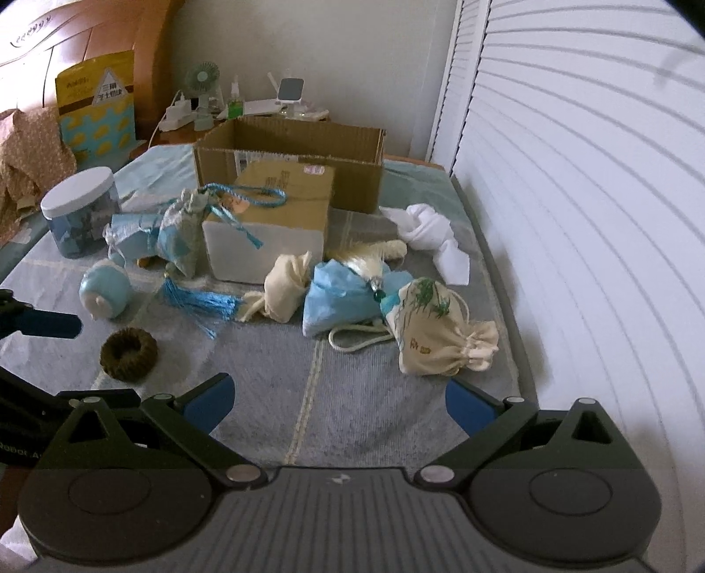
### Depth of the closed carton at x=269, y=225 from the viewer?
Roughly 231 millimeters.

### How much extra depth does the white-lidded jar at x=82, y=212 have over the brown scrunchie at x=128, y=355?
Roughly 62 millimeters.

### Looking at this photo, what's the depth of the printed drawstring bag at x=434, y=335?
Roughly 210 millimeters.

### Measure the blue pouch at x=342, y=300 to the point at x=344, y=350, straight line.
Roughly 36 millimeters.

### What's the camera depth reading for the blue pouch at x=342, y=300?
Roughly 217 millimeters.

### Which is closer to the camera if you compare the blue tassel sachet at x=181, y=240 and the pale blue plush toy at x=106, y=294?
The pale blue plush toy.

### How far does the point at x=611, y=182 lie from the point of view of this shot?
Roughly 154 millimeters.

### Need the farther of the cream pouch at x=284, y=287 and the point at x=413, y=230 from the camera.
The point at x=413, y=230.

